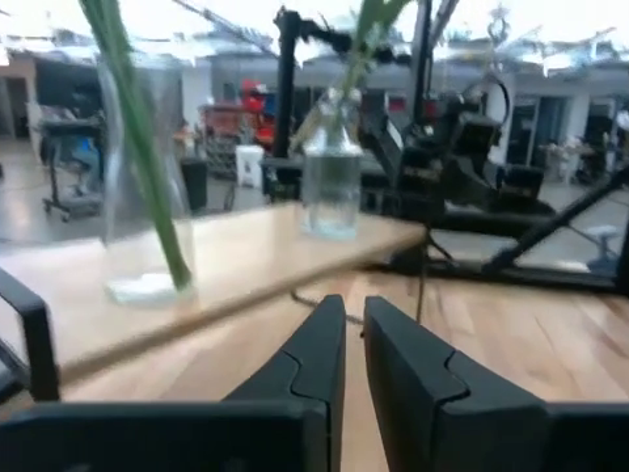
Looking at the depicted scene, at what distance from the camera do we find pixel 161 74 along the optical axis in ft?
0.869

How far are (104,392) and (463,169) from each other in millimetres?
480

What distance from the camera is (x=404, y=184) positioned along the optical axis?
1.852 ft

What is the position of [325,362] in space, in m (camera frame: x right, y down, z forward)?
(0.002, 0.021, 0.069)

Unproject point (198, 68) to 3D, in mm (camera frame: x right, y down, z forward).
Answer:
(-1126, -1622, 4123)

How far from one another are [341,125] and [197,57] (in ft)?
13.680

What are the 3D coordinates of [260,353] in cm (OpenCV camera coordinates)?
(-6.6, 14.2, 51.2)

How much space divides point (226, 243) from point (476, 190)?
314mm

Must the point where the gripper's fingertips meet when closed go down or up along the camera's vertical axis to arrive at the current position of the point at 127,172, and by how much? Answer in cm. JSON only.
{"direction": "up", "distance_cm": 6.0}

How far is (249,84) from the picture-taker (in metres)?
4.056

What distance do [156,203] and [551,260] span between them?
2.596 feet

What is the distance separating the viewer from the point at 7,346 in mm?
211

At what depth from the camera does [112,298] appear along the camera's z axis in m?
0.279

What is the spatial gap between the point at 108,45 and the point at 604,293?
831 millimetres

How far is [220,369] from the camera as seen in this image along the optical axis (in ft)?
1.569

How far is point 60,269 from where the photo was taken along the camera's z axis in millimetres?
323

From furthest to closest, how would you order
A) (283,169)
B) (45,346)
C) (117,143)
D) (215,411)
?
1. (283,169)
2. (117,143)
3. (45,346)
4. (215,411)

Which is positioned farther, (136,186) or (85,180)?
(85,180)

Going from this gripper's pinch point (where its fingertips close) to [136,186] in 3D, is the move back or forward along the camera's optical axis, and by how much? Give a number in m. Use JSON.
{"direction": "forward", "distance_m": 0.156}

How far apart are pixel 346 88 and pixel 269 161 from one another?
2.640 ft

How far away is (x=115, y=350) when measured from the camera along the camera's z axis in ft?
0.741

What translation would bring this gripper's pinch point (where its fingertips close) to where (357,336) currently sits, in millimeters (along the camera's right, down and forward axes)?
(45, 111, 446)

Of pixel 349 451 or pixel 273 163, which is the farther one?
pixel 273 163

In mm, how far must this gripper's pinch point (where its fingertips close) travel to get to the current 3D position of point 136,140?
206

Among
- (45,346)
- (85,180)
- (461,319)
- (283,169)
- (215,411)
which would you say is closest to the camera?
(215,411)

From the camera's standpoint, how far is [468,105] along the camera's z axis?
589 millimetres

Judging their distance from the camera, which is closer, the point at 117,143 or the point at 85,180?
the point at 117,143
